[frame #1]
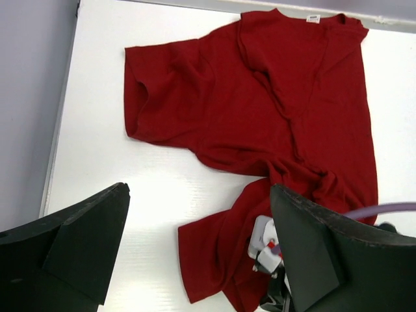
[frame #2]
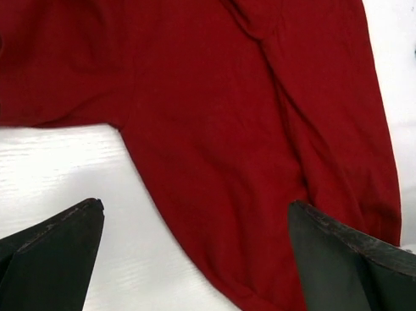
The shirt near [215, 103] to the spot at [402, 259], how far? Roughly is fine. It comes to 27 cm.
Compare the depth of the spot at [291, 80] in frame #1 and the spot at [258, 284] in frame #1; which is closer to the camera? The nearer one is the spot at [258, 284] in frame #1.
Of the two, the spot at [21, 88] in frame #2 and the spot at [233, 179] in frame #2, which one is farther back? The spot at [233, 179] in frame #2 is the farther one.
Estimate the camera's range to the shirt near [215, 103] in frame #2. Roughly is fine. The shirt near [215, 103] in frame #2 sits about 34 cm away.
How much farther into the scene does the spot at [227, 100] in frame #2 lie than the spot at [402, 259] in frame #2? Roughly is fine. The gap is 26 cm.
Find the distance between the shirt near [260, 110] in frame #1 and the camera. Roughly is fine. Its depth is about 43 cm.
